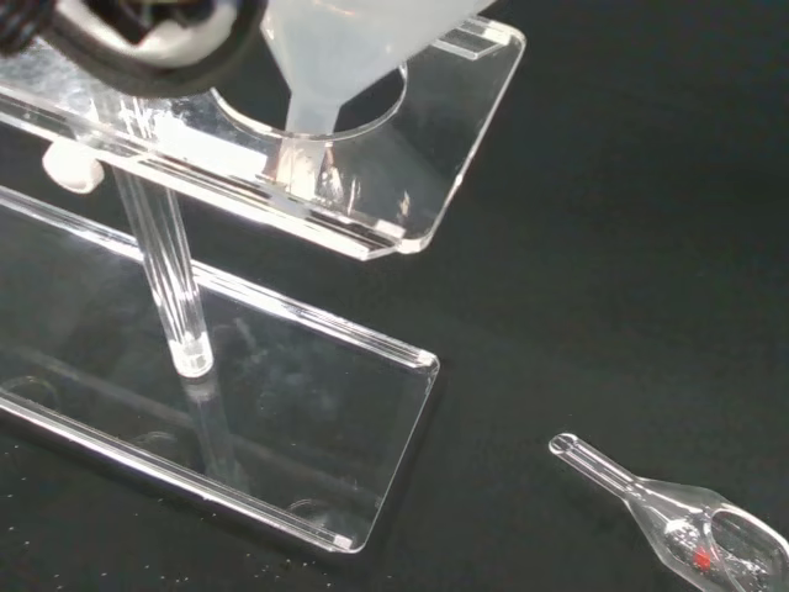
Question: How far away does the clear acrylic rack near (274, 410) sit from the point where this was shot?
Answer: 32.8 centimeters, roughly.

